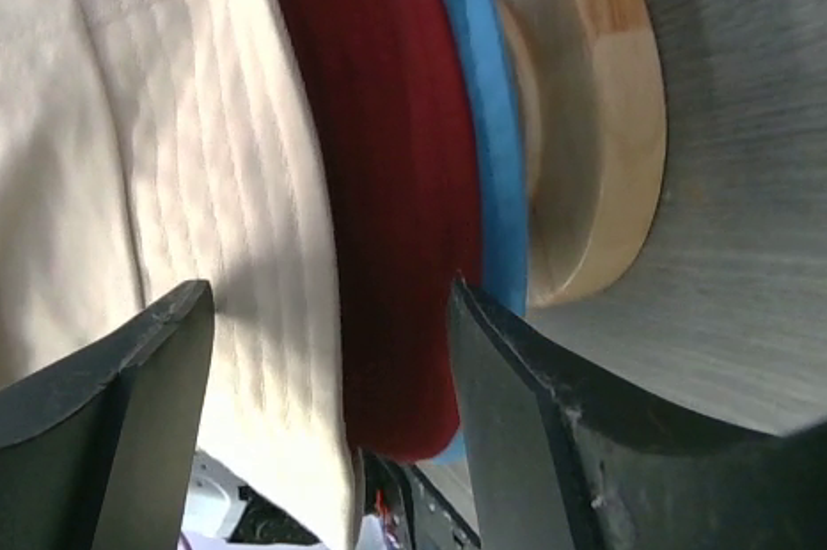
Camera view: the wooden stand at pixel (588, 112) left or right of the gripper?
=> right
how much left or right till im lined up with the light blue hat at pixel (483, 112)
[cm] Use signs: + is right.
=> 3.1
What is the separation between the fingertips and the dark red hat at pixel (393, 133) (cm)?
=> 3.7
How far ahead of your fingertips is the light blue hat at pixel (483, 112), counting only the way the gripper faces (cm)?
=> 2.1
